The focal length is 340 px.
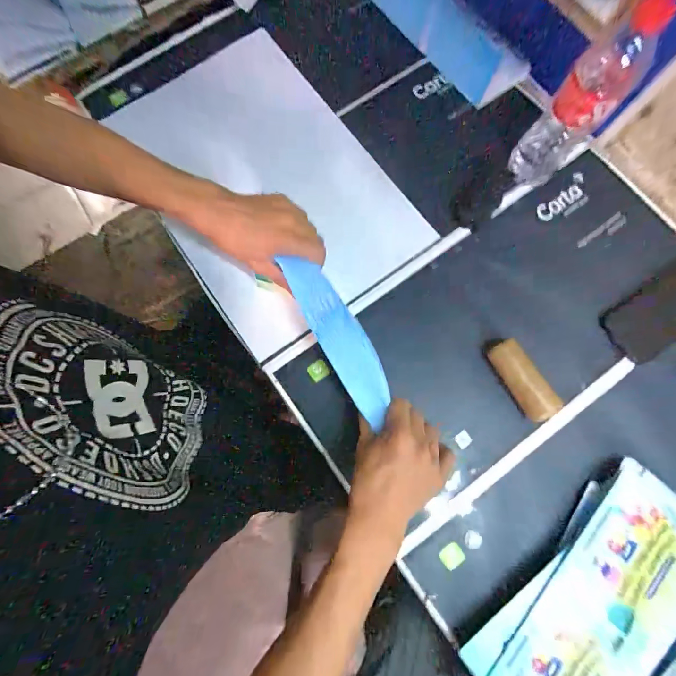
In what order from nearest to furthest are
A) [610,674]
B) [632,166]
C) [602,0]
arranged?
[610,674] → [602,0] → [632,166]

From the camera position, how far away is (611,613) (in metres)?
0.38

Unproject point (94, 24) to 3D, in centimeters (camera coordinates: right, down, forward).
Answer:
(-35.2, -45.3, 48.5)

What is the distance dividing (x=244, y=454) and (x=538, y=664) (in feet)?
1.38

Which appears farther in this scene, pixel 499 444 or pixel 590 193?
pixel 590 193

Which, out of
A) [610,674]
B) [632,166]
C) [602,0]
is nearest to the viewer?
[610,674]

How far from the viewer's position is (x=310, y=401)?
1.525 feet

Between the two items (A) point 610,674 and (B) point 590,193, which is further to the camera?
(B) point 590,193

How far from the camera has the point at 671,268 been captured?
493 millimetres

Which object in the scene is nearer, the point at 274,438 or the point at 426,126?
the point at 274,438

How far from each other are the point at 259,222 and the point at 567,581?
1.736 ft

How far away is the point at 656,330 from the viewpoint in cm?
49.3

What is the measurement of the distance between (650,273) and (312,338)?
1.676 feet

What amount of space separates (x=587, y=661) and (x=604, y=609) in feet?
0.18

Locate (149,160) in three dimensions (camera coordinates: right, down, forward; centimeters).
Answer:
(-18.5, -17.5, 33.0)

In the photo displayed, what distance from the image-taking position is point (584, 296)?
1.699ft

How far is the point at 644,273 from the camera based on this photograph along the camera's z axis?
1.640 feet

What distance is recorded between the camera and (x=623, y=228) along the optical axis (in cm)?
50.8

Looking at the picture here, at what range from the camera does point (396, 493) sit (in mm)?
307

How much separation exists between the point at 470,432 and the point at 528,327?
0.18 metres

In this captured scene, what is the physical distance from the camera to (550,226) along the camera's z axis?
521mm

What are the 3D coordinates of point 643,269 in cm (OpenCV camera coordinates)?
(45.6, -10.3, 50.1)

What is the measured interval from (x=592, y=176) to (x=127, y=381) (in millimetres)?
698
